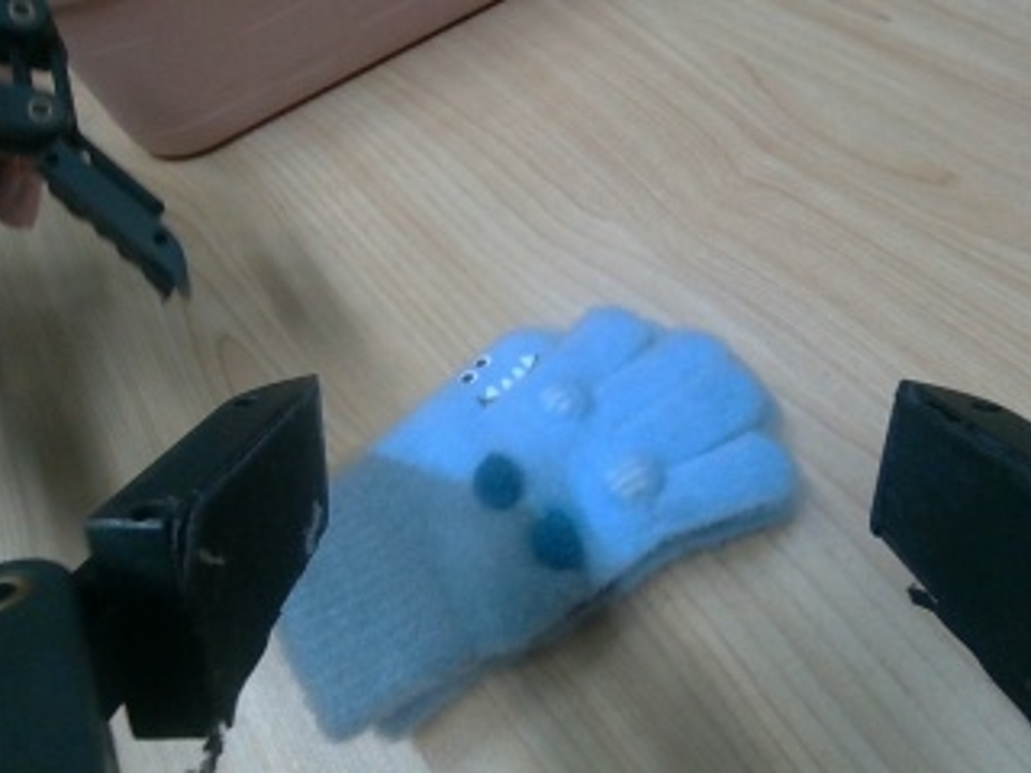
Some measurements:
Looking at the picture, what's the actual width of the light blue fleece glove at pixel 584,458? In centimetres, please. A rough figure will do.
7 centimeters

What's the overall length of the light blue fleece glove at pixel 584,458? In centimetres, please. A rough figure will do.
13 centimeters

